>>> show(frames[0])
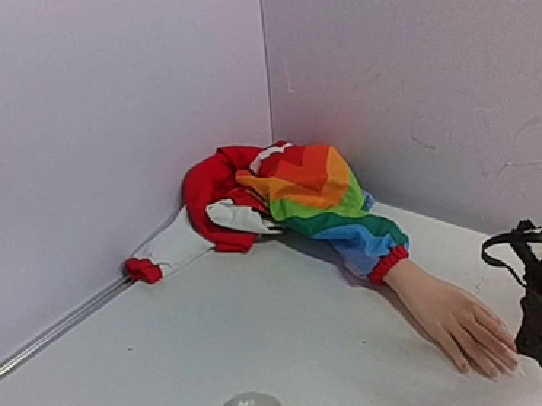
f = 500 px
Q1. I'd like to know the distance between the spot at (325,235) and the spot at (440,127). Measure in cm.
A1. Looks like 25.9 cm.

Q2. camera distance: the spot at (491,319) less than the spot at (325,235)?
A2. yes

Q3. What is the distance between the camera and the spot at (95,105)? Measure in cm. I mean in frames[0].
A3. Approximately 62.2 cm.

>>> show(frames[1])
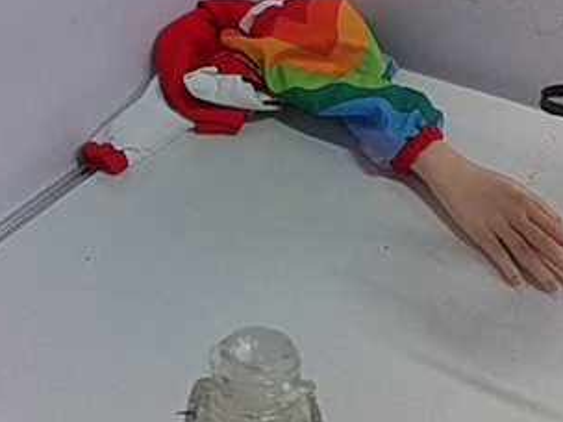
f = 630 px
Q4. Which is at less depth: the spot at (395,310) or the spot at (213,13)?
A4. Pretty sure it's the spot at (395,310).

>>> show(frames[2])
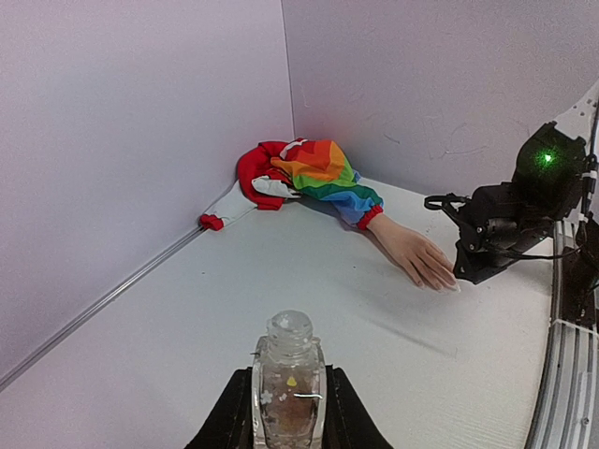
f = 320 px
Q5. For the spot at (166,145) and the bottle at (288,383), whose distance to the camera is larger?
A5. Looks like the spot at (166,145).

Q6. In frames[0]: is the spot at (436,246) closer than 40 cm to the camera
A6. no

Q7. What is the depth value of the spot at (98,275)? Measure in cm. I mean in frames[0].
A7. Roughly 68.6 cm.

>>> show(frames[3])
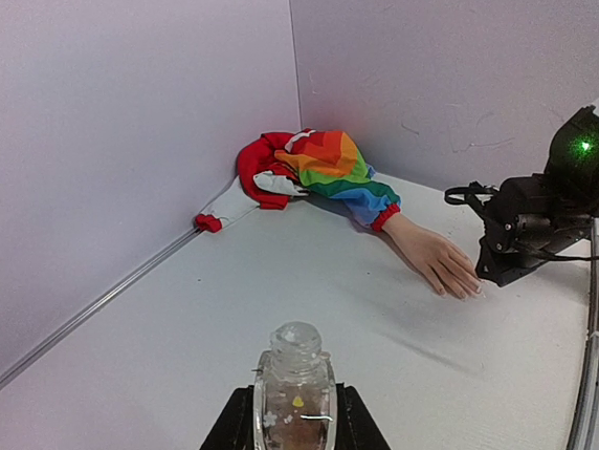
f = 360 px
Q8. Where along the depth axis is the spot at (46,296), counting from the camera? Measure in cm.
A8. The camera is 49.3 cm from the spot at (46,296).

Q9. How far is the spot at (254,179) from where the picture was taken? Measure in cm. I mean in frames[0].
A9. The spot at (254,179) sits about 73.8 cm away.

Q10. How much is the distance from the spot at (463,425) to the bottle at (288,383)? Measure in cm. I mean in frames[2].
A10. About 38.0 cm.

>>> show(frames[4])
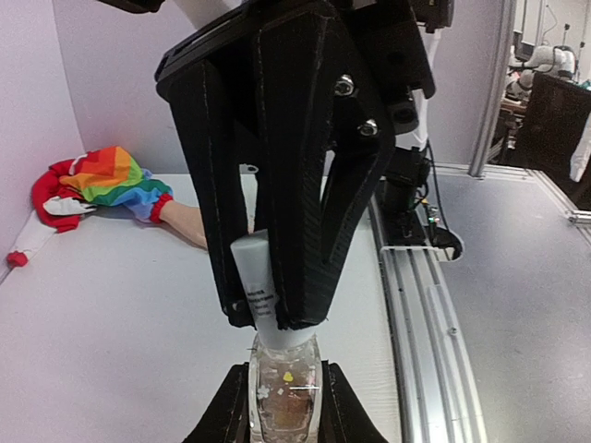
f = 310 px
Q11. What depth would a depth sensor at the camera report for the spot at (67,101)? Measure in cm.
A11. About 65.9 cm.

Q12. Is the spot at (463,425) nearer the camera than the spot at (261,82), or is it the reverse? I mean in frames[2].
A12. the spot at (463,425)

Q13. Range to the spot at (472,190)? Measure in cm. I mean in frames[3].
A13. It's roughly 43.6 cm from the lens.

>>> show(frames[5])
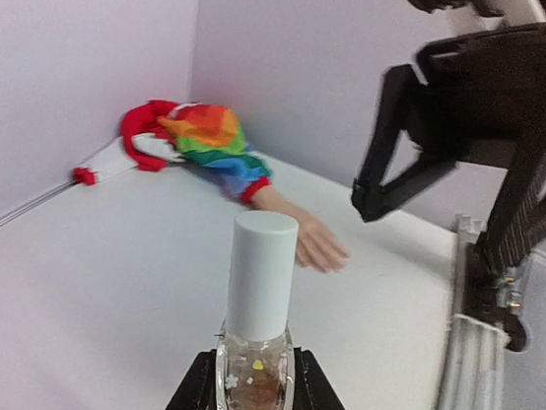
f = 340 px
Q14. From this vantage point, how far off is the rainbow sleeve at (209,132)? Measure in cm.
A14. It's 68.5 cm away.

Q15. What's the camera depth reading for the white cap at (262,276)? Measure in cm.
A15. 7.6 cm or so.

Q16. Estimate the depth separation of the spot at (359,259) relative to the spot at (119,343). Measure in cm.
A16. It's 19.7 cm farther away.

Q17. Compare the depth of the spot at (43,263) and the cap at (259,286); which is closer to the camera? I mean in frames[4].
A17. Looks like the cap at (259,286).

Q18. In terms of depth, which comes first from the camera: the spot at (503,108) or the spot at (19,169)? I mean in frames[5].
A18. The spot at (503,108) is nearer.

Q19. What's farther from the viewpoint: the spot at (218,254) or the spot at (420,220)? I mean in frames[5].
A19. The spot at (420,220), it's more distant.

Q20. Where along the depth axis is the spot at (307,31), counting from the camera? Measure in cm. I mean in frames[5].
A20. The depth is 65.3 cm.

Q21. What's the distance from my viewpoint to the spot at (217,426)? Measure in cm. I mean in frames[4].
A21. Close to 5.7 cm.

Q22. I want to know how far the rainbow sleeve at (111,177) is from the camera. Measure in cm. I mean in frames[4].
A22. Estimated at 61.1 cm.

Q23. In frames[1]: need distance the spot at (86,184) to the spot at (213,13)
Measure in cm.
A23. My estimate is 27.9 cm.

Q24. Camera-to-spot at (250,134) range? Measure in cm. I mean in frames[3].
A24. Depth: 79.1 cm.

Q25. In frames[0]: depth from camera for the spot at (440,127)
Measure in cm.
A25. About 74.0 cm.

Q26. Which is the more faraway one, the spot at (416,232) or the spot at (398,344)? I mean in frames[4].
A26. My answer is the spot at (416,232).

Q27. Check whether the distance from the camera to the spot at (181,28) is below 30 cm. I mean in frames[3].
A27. no

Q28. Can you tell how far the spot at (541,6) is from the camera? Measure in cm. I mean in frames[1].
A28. Maybe 67.6 cm.

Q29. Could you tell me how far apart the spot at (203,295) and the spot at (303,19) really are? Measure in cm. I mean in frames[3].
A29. Approximately 64.7 cm.

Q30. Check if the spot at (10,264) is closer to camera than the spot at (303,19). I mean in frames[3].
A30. yes

